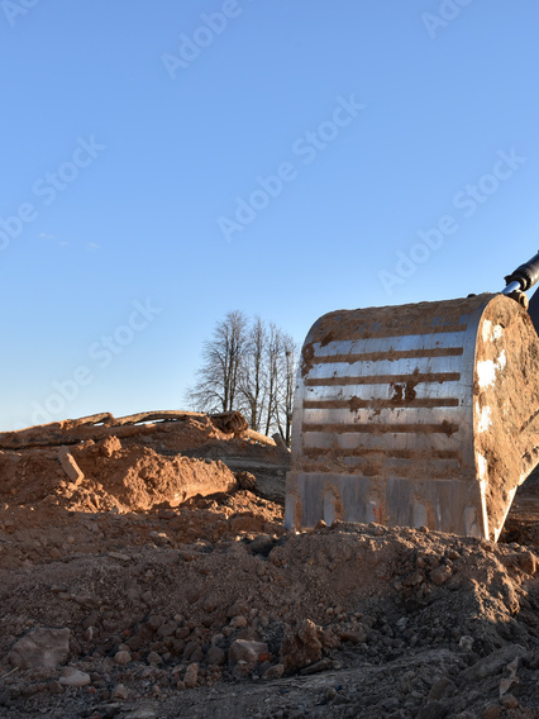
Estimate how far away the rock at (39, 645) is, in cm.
398.4
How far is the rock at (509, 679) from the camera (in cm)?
294.7
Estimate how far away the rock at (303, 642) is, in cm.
379.5
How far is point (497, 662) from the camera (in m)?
3.191
